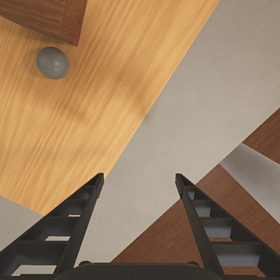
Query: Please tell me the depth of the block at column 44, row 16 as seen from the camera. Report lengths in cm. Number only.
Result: 14.5
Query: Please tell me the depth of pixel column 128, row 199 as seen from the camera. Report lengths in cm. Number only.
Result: 25.3
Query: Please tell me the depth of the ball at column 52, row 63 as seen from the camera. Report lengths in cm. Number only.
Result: 17.3
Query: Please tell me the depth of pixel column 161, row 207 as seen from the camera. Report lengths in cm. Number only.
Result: 25.7
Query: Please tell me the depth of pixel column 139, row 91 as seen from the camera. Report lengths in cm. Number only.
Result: 20.9
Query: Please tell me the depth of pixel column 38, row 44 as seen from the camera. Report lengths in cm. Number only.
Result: 19.5
